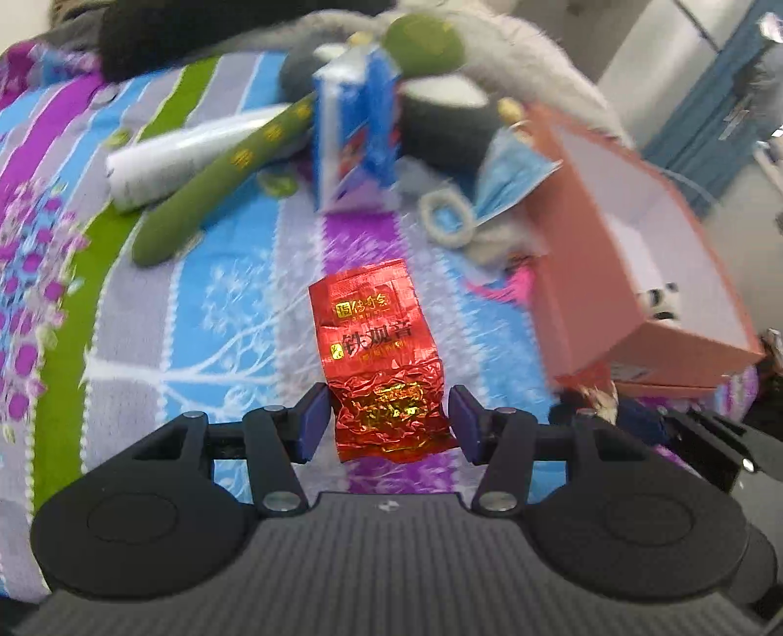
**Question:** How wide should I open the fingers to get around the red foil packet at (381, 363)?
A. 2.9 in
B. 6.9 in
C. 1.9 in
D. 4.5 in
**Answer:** C. 1.9 in

